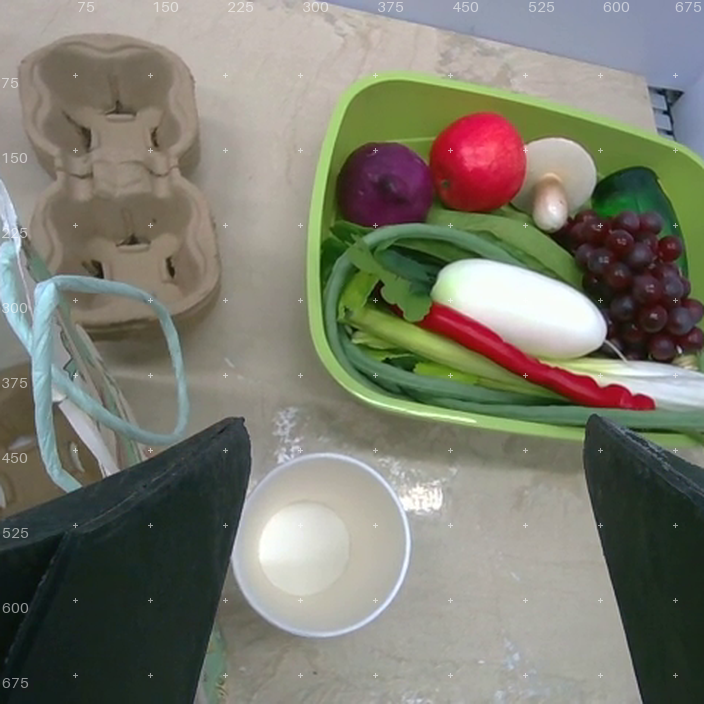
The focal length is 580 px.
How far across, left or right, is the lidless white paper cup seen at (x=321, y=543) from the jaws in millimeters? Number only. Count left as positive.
65
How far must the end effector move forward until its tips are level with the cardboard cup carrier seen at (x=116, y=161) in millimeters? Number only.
247
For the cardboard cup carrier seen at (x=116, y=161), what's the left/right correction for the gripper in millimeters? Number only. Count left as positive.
192
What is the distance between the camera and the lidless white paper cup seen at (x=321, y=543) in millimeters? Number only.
384
